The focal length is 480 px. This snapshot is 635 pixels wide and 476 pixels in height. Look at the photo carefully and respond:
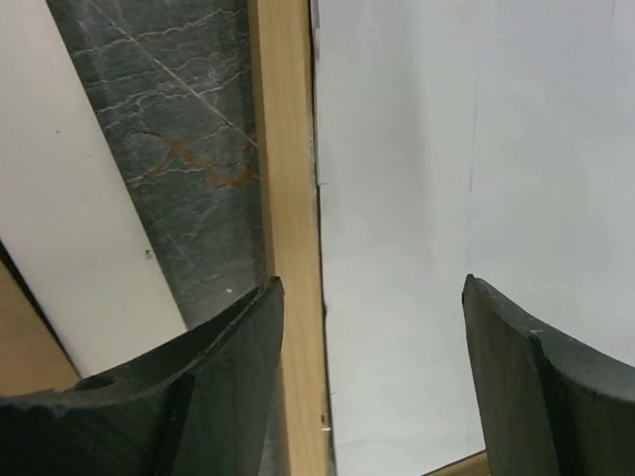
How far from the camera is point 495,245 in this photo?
9.32 inches

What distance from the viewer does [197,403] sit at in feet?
0.27

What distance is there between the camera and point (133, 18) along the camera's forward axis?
0.16m

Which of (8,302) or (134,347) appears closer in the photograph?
(8,302)

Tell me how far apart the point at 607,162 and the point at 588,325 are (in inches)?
3.96

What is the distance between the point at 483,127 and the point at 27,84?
17.5 cm

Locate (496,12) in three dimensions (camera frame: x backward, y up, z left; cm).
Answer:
(-20.6, 10.2, -8.1)

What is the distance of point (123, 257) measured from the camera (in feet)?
0.57

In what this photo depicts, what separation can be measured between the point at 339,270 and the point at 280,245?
0.114ft

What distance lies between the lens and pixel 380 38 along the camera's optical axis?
191 millimetres

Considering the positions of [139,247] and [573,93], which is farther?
[573,93]

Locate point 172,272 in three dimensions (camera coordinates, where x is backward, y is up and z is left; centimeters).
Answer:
(-18.9, -1.3, 5.3)

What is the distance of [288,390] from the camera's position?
0.20 meters

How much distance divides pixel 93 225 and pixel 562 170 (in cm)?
21.8

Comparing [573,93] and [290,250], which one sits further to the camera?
[573,93]

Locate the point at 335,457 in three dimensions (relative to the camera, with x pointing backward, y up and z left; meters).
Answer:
(-0.232, -0.105, -0.009)

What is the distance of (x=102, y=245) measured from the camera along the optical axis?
16.9 cm

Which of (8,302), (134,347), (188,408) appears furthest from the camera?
(134,347)

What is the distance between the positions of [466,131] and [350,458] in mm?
167

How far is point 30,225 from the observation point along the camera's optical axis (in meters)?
0.16

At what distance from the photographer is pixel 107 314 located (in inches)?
6.93

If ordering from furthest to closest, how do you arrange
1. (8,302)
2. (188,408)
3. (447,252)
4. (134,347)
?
(447,252), (134,347), (8,302), (188,408)
